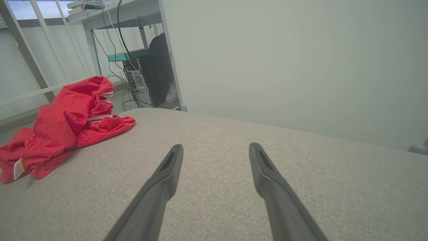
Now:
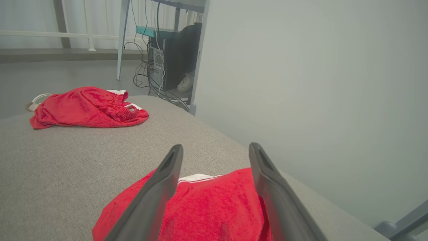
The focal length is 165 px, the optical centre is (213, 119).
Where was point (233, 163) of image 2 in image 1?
[231, 133]
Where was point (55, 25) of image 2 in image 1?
[35, 83]
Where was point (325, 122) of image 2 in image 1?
[310, 68]
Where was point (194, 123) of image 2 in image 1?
[184, 115]
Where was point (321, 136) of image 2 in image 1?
[312, 84]
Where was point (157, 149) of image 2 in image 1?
[150, 145]
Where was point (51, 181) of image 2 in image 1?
[50, 203]
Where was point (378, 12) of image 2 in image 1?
out of view
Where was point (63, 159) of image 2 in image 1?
[59, 181]
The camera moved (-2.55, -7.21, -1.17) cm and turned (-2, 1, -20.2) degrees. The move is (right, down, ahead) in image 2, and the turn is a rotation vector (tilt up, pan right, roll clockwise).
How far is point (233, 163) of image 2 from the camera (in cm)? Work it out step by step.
In image 1: (231, 133)
Lens distortion: small
With the camera's turn undone = (231, 133) rotated by (2, -1, 20.2) degrees = (223, 132)
Disparity in y = 132 - 163 = -31 px
Pixels from centre = 132 - 119 = 13 px
Depth = (focal length * move down - pixels from centre * move ahead) / disparity = (165 * (-7.21) - 13 * (-1.17)) / (-31) = (-1189.65 - (-15.21)) / (-31) = -1174.44 / (-31) = 37.9 cm
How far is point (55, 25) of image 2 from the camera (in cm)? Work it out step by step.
In image 1: (35, 83)
Lens distortion: too large to triangulate
Depth by eye ≈ 125.8 cm
